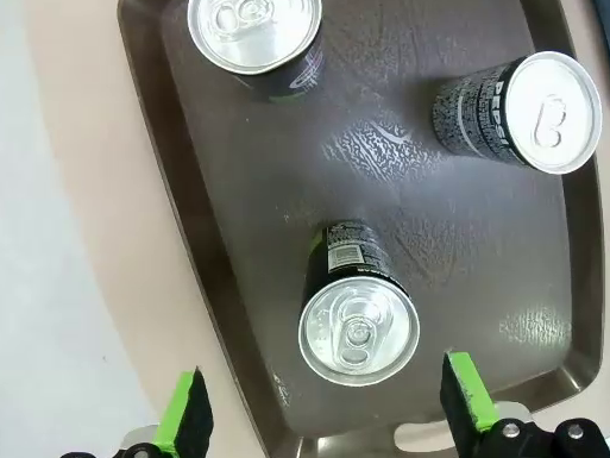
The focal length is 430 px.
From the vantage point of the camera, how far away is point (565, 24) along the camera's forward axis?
0.750 ft

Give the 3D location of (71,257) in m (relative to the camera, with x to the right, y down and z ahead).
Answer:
(-0.179, 0.020, 0.296)

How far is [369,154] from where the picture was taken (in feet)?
0.903

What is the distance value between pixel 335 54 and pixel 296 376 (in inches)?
9.18

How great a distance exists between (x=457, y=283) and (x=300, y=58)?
20.4cm

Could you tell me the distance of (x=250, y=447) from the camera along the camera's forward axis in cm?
33.7

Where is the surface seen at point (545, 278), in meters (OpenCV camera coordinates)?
(0.185, 0.036, 0.295)

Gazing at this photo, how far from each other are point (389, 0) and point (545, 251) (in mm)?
211

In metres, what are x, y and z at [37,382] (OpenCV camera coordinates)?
(-0.248, 0.138, 0.326)

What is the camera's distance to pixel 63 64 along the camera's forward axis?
262 mm

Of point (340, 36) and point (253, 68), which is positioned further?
point (340, 36)

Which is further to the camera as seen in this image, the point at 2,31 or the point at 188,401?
the point at 2,31

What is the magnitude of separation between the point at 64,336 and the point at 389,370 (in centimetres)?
27.3

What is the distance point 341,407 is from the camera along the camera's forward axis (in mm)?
322

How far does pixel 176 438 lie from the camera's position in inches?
3.89

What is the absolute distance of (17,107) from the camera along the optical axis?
269 millimetres

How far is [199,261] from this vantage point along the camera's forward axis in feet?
0.887

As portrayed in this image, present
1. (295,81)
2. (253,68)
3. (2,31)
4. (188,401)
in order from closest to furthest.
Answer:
(188,401) < (253,68) < (295,81) < (2,31)

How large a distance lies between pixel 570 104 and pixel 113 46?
0.276 metres

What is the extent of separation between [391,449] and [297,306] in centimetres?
14.6

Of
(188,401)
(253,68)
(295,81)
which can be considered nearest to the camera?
(188,401)

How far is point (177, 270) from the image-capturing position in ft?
0.978
